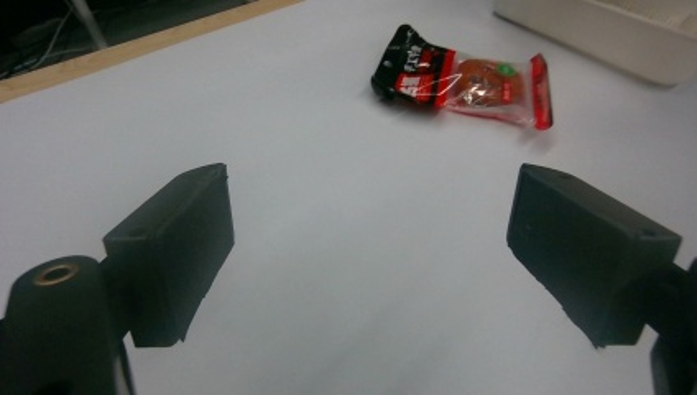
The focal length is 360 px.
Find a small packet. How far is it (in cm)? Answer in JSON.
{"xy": [429, 74], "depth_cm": 33.0}
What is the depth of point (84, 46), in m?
1.501
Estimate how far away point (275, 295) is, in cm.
20.5
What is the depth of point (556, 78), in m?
0.354
